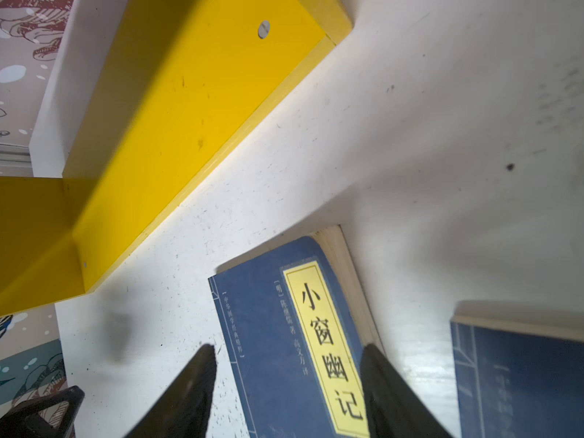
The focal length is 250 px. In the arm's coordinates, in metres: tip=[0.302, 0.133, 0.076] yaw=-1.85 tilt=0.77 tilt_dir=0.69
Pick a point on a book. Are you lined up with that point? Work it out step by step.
Book: at (293, 312)
Going straight down, the gripper lands at: (341, 311)
Offset right in the picture: about -0.036 m
Offset up in the picture: about -0.010 m
Picture right, in the arm's axes = (cos(yaw), sin(yaw)) = (cos(-1.85), sin(-1.85)) = (-0.276, -0.961)
Picture up, in the arm's axes = (-sin(yaw), cos(yaw)) = (0.961, -0.276)
Move = offset right * picture right + offset up * picture up = -0.036 * (-0.276, -0.961) + (-0.010) * (0.961, -0.276) = (0.000, 0.037) m
Goal = tip + move = (0.302, 0.133) + (0.000, 0.037) = (0.302, 0.170) m
Length of the move = sqrt(0.000^2 + 0.037^2) = 0.037 m
Lined up (within 0.02 m)? 0.037 >= 0.02, so no
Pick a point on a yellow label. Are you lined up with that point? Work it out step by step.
Yellow label: at (334, 367)
Going straight down, the gripper lands at: (341, 311)
Offset right in the picture: about -0.007 m
Offset up in the picture: about -0.033 m
Picture right, in the arm's axes = (cos(yaw), sin(yaw)) = (cos(-1.85), sin(-1.85)) = (-0.276, -0.961)
Picture up, in the arm's axes = (-sin(yaw), cos(yaw)) = (0.961, -0.276)
Move = offset right * picture right + offset up * picture up = -0.007 * (-0.276, -0.961) + (-0.033) * (0.961, -0.276) = (-0.030, 0.016) m
Goal = tip + move = (0.302, 0.133) + (-0.030, 0.016) = (0.272, 0.149) m
Length of the move = sqrt((-0.030)^2 + 0.016^2) = 0.034 m
Lined up (within 0.02 m)? 0.034 >= 0.02, so no
